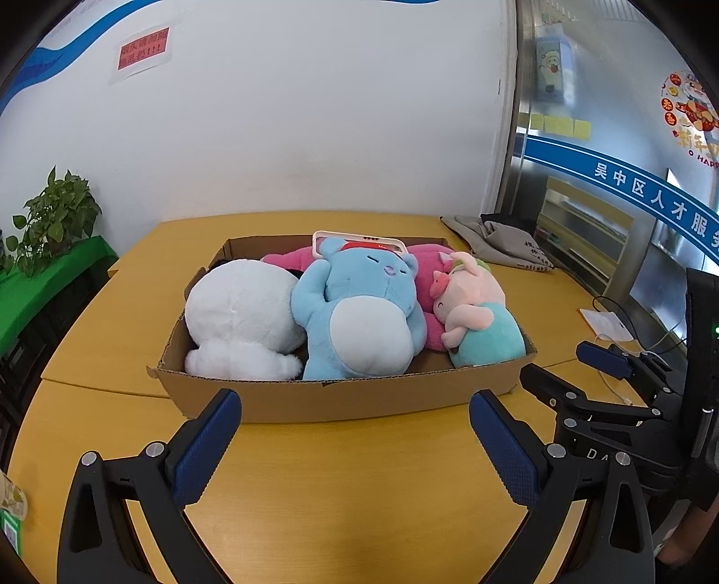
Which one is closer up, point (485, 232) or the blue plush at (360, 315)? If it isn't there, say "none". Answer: the blue plush at (360, 315)
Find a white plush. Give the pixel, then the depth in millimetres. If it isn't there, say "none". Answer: (243, 315), 276 mm
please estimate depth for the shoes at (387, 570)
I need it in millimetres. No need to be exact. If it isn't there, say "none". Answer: none
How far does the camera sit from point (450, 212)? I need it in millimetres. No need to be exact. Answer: 1036 mm
